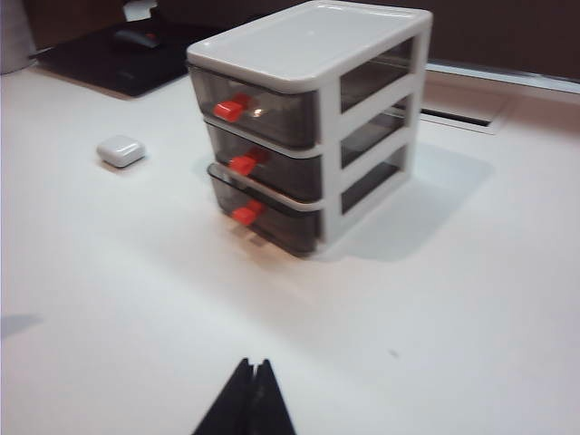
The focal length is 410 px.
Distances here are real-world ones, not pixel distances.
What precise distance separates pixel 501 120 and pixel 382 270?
292mm

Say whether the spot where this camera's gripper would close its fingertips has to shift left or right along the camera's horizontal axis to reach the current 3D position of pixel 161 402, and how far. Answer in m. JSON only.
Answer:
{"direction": "left", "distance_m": 0.076}

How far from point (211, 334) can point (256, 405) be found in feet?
0.746

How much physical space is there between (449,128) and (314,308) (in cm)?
31.0

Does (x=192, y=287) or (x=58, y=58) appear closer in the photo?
(x=192, y=287)

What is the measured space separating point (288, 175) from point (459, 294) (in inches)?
6.14

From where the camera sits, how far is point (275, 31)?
0.334 metres

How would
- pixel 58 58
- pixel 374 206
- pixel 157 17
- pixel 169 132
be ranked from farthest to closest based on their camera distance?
pixel 157 17
pixel 58 58
pixel 169 132
pixel 374 206

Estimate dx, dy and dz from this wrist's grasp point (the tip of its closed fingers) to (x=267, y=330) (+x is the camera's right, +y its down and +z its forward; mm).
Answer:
(-11, 46, 205)

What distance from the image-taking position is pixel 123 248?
0.385 meters

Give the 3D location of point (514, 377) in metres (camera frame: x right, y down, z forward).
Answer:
(0.137, 0.101, 0.258)

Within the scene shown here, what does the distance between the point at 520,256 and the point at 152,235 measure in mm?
325

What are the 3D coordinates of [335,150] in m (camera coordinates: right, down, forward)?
(0.029, -0.047, 0.298)

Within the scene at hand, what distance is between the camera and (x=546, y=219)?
363 millimetres

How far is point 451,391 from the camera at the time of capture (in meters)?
0.255

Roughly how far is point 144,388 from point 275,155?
0.181 m

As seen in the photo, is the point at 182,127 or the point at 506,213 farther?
the point at 182,127

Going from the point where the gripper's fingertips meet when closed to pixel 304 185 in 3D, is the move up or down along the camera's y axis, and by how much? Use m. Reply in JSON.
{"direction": "up", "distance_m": 0.060}

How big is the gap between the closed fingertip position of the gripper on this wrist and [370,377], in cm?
19.1

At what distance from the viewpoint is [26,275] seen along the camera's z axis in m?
0.368

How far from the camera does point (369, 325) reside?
29.6 centimetres

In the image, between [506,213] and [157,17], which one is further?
[157,17]

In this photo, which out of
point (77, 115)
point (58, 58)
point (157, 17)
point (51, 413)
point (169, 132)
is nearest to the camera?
point (51, 413)

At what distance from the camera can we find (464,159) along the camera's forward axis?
1.469 ft

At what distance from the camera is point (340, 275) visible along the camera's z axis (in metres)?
0.335

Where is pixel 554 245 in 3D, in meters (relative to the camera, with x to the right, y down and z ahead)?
(0.212, 0.024, 0.340)

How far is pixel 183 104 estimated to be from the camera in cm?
62.7
